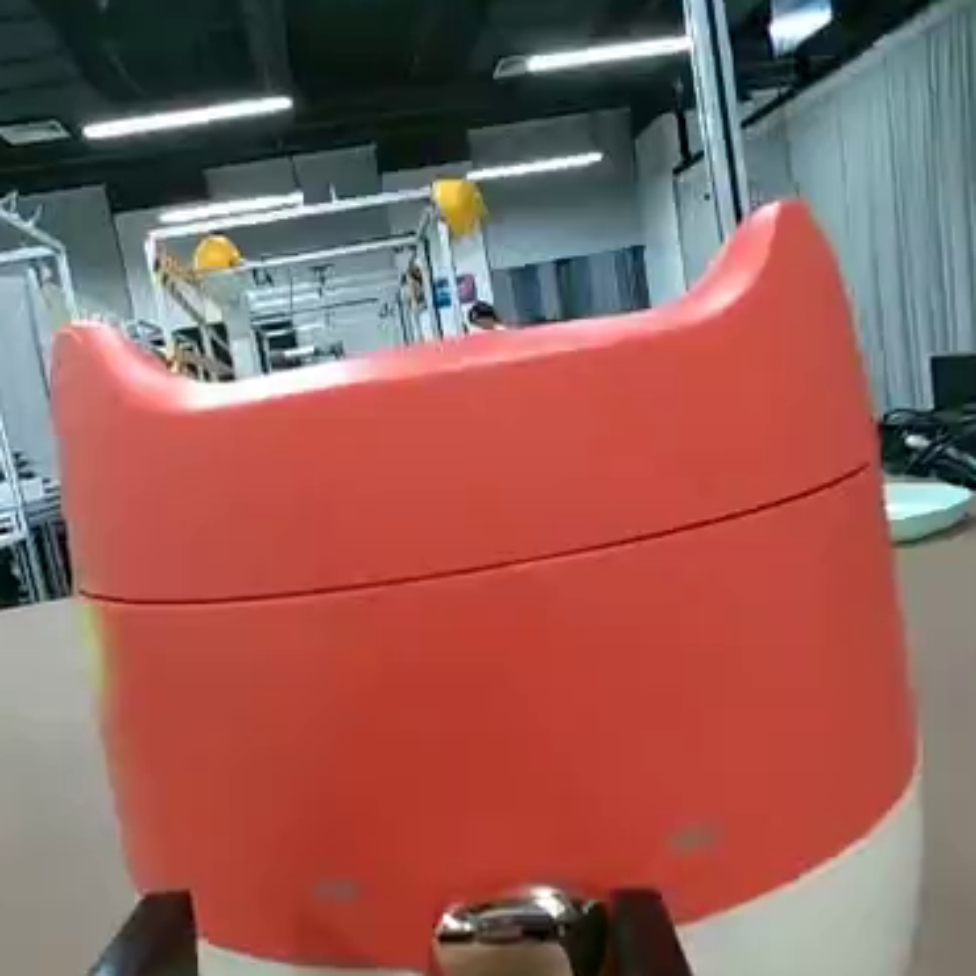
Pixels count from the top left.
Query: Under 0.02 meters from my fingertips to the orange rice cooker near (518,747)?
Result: no
